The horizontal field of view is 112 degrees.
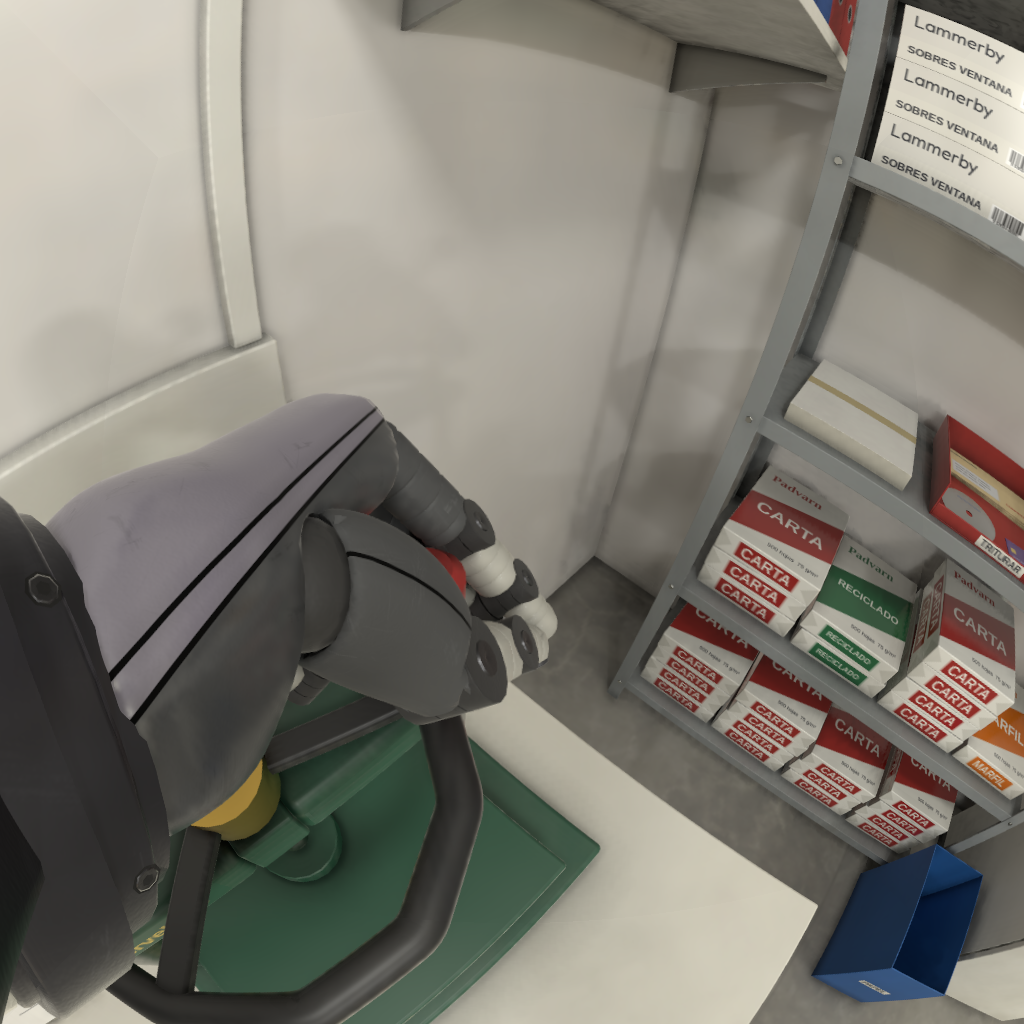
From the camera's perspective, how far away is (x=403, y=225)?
1.618 ft

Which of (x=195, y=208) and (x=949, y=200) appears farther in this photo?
(x=949, y=200)

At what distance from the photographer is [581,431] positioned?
1112 millimetres

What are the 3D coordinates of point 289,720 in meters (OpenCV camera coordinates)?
(-0.090, 0.084, 0.188)

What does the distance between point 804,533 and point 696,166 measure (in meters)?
0.774

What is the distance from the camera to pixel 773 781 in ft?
3.494

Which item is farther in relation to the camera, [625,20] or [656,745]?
[656,745]

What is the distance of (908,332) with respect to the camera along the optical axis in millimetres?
756

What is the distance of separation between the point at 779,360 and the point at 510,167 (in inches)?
17.39

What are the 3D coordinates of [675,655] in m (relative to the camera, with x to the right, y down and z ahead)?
(0.379, 0.333, 1.144)

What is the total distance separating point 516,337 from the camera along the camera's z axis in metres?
0.758

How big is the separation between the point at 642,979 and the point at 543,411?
85.6 centimetres

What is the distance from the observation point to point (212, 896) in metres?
0.141

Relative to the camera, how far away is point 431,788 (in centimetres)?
27.4

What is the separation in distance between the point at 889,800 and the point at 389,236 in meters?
1.431

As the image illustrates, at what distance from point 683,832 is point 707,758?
3.383ft

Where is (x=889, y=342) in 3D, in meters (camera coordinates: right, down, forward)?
(0.732, -0.329, 0.794)

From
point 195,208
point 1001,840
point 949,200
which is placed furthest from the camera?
point 1001,840

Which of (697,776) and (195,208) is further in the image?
(697,776)

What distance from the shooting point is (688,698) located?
118.4cm

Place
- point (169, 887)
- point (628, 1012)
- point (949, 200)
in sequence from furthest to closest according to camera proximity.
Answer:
point (949, 200) > point (628, 1012) > point (169, 887)

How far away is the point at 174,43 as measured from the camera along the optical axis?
21.5cm

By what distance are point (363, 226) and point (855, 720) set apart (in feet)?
4.615
